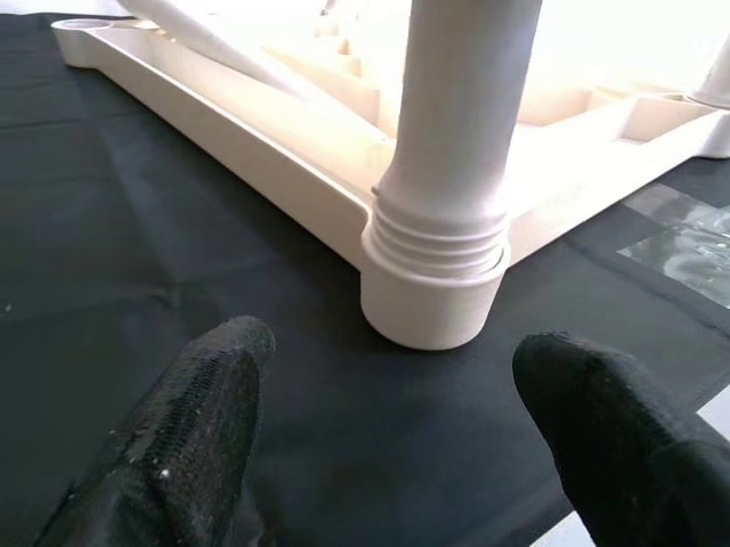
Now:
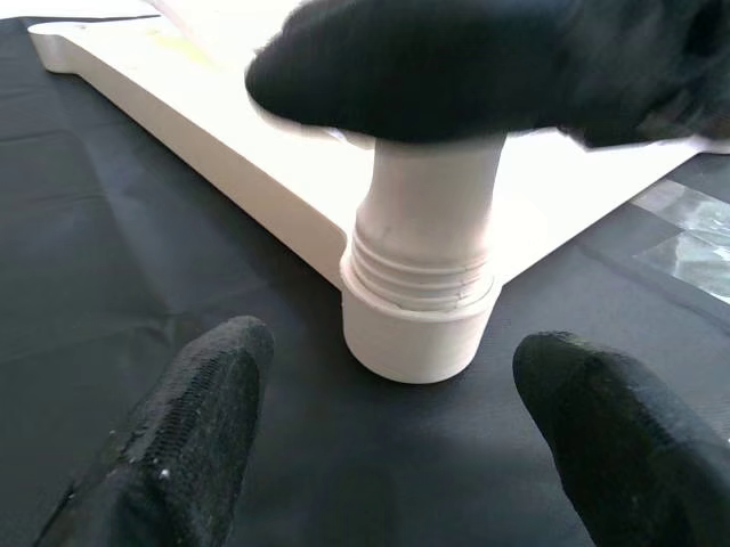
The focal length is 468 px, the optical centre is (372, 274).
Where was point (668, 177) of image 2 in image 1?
[659, 180]
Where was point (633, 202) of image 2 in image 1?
[624, 202]
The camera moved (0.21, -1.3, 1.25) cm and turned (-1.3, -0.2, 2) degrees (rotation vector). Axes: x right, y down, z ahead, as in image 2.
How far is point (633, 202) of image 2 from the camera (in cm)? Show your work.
Match in image 1: (624, 202)
Lens distortion: small
With the camera's turn undone = (624, 202) rotated by (1.3, 0.2, -2) degrees = (624, 182)
Shift in y = 182 − 202 = -20 px
Pixels from centre = 182 − 274 = -92 px
Depth = (focal length × move down − pixels from centre × move ahead) / shift = (468 × (-1.3) − (-92) × 1.25) / (-20) = (-608.4 − (-115)) / (-20) = -493.4 / (-20) = 24.7 cm
